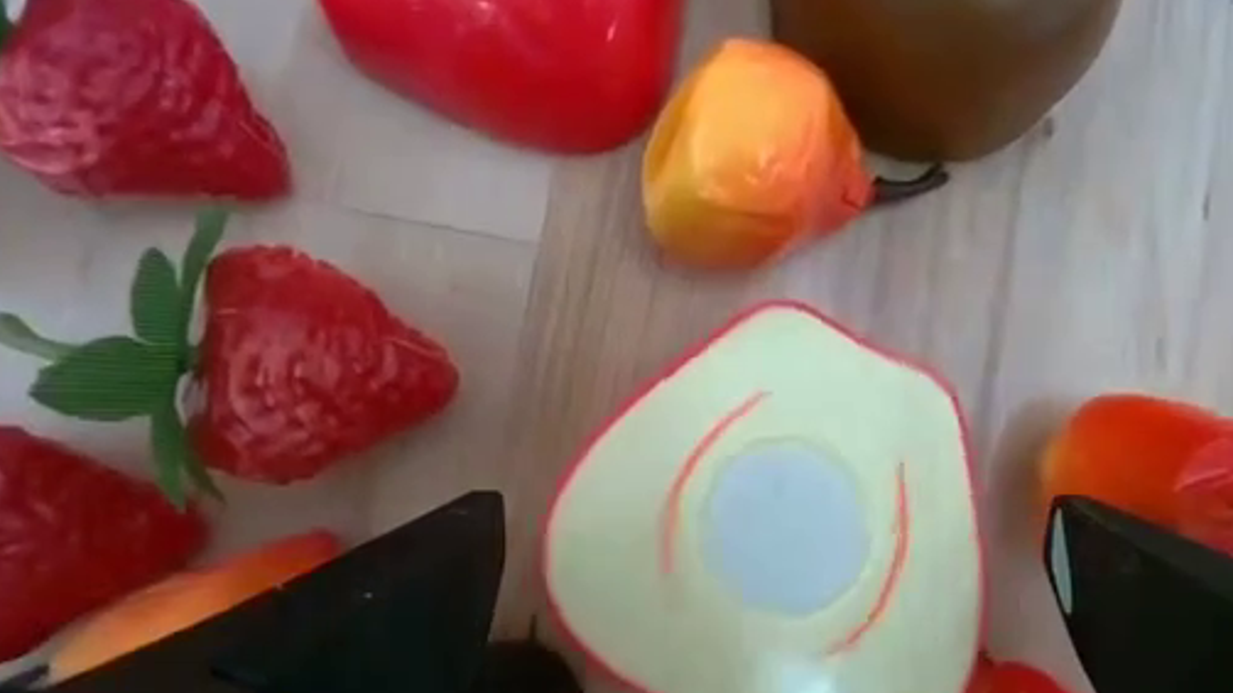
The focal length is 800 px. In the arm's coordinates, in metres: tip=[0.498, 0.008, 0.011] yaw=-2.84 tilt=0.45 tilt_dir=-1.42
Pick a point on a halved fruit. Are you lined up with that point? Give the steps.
Halved fruit: at (763, 547)
Going straight down, the gripper lands at: (781, 523)
Offset right in the picture: about -0.004 m
Offset up in the picture: about -0.002 m
Picture right, in the arm's axes = (cos(yaw), sin(yaw)) = (cos(-2.84), sin(-2.84)) = (-0.955, -0.297)
Picture up, in the arm's axes = (-sin(yaw), cos(yaw)) = (0.297, -0.955)
Move = offset right * picture right + offset up * picture up = -0.004 * (-0.955, -0.297) + (-0.002) * (0.297, -0.955) = (0.003, 0.003) m
New position = tip + move = (0.498, 0.008) + (0.003, 0.003) = (0.501, 0.011) m
Length of the move = sqrt(0.003^2 + 0.003^2) = 0.004 m
Lined up (within 0.02 m)? 0.004 < 0.02, so yes
